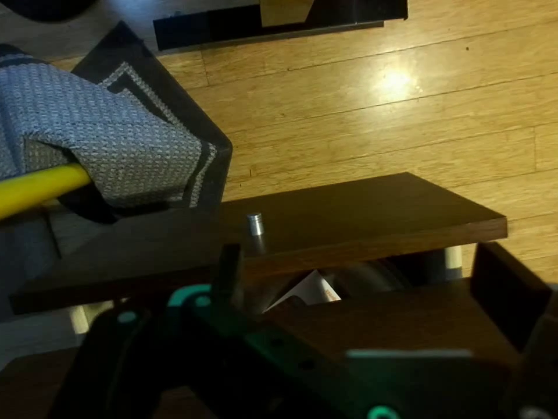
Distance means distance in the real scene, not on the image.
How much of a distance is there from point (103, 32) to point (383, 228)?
109.7cm

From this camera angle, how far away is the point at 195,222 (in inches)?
16.52

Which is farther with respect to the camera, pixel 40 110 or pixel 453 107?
pixel 453 107

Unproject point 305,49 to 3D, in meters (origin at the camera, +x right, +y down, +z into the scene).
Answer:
(0.071, -0.435, 1.159)

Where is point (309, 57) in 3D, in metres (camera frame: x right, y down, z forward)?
(0.083, -0.414, 1.166)

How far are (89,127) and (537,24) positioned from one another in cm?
120.2

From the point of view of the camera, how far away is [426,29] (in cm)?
116.1

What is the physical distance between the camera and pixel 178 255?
31.9cm

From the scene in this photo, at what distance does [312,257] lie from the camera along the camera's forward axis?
0.952 feet

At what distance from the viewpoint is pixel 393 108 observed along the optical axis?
121.2 cm

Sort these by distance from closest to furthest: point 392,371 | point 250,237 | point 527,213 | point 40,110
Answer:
1. point 392,371
2. point 250,237
3. point 40,110
4. point 527,213

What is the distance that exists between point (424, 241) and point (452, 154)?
1068 mm

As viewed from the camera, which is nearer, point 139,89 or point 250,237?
point 250,237

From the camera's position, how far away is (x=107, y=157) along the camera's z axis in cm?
100.9

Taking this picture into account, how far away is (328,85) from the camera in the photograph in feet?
3.894

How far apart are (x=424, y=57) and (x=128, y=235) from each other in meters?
1.044

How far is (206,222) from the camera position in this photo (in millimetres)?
412

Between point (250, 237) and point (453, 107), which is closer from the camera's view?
point (250, 237)

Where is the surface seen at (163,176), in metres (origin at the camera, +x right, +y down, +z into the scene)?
(-0.302, -0.088, 1.115)

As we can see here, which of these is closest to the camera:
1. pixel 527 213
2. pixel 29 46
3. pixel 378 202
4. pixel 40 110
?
pixel 378 202

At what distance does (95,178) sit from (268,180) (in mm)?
471

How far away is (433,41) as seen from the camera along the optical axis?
3.839 feet

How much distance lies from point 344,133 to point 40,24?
34.08 inches
